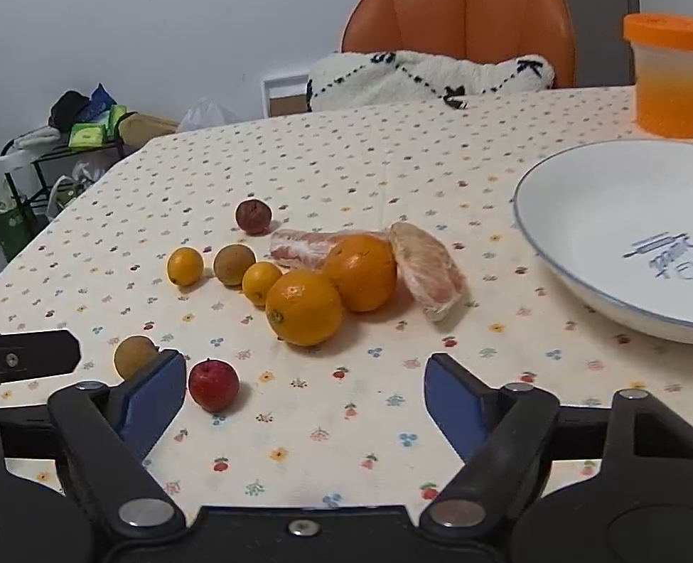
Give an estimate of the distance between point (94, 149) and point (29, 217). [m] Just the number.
0.50
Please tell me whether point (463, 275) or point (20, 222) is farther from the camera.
point (20, 222)
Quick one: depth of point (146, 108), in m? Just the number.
1.84
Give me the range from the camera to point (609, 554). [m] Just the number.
0.05
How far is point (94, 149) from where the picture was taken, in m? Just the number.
1.73
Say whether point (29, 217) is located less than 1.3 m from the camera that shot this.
No
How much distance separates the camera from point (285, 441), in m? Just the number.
0.22
